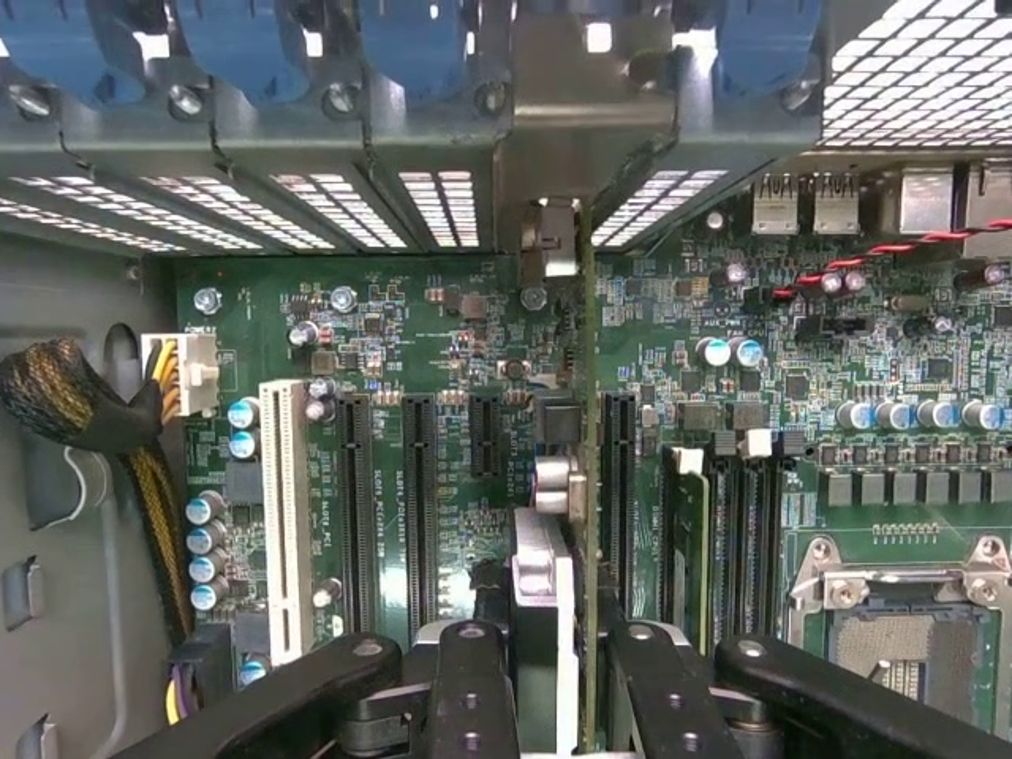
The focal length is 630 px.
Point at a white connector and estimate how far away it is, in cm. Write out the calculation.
Position in the image: (195, 347)
Endpoints: (180, 334), (180, 415)
Size in pixels = 415 - 334 = 81 px
True size: about 2.2 cm
Depth = focal length * true size / size in pixels = 630 * 2.2 / 81 = 17.1 cm
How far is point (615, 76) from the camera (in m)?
0.082
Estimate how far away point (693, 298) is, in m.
0.194
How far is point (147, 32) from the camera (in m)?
0.077
